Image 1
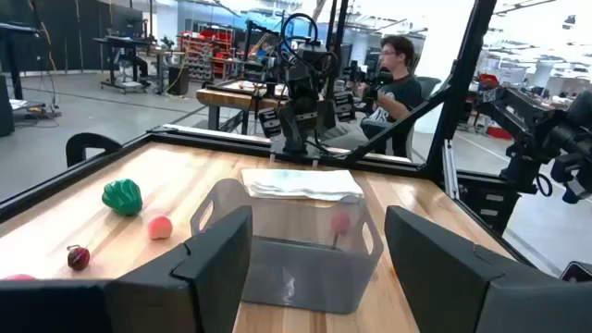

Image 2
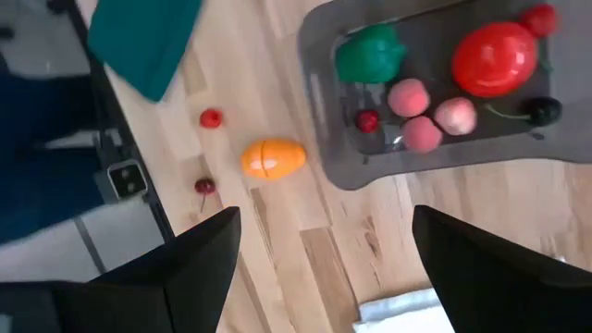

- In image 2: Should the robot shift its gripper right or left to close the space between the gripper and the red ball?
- right
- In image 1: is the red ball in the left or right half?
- left
